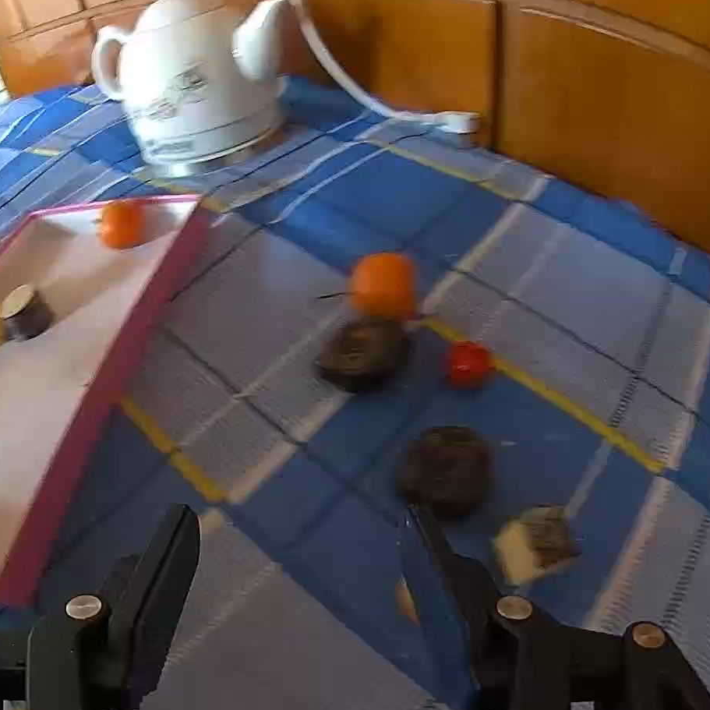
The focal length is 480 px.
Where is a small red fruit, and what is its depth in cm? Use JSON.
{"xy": [468, 364], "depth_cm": 23.0}
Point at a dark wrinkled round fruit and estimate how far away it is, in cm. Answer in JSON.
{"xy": [360, 353], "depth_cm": 23.1}
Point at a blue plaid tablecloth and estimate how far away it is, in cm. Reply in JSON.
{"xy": [658, 340], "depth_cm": 23.8}
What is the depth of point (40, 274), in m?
0.353
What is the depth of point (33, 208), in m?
0.419
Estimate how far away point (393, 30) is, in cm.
36.4
